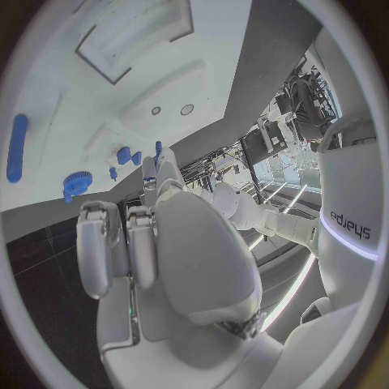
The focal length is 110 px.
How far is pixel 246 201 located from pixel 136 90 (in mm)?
373

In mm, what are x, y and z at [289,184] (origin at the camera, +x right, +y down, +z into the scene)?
(3996, -316, 3366)

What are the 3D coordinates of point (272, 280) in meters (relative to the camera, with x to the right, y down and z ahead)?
(2.140, 1.824, 2.051)

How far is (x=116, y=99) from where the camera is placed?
8.0cm

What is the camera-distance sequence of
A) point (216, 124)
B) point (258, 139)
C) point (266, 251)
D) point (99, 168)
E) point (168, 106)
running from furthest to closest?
point (266, 251) → point (258, 139) → point (216, 124) → point (99, 168) → point (168, 106)

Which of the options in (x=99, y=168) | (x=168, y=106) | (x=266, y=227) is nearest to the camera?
(x=168, y=106)

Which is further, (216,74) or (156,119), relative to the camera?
(156,119)

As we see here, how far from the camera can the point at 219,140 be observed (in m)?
0.426

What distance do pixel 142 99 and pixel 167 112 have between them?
47 mm

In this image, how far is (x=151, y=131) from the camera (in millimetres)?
162

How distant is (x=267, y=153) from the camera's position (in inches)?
43.21

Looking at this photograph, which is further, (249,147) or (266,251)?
(266,251)

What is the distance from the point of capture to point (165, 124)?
0.542 ft

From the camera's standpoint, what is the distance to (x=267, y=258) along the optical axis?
8.636ft

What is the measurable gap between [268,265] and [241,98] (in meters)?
3.593

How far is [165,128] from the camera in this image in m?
0.178

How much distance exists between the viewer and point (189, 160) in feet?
1.756

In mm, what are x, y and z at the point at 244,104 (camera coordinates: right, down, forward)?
(130, -175, 215)

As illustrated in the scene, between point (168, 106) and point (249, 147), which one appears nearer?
point (168, 106)

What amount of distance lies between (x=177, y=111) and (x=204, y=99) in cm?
4.7

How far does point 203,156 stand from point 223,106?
1.330 ft

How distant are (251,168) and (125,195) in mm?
729

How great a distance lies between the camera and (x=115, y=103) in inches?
3.30
